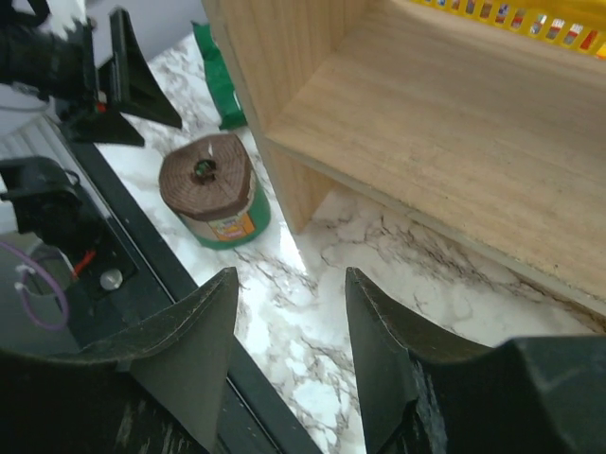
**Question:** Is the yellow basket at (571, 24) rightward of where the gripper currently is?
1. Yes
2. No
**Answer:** 1. Yes

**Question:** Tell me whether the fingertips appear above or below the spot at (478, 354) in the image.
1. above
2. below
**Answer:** 1. above

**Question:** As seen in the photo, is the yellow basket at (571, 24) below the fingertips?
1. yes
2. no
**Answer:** 2. no

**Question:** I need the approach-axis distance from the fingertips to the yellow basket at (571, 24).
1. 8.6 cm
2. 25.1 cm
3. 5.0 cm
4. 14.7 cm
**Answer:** 2. 25.1 cm

